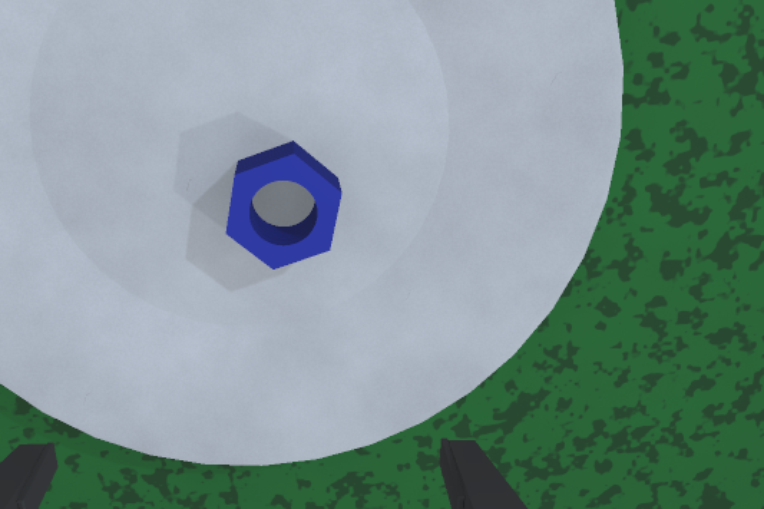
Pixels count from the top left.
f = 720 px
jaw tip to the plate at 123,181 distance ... 17.2 centimetres
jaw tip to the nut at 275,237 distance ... 15.2 centimetres
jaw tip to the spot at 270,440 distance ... 18.3 centimetres
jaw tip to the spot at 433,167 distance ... 17.5 centimetres
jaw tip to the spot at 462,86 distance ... 18.0 centimetres
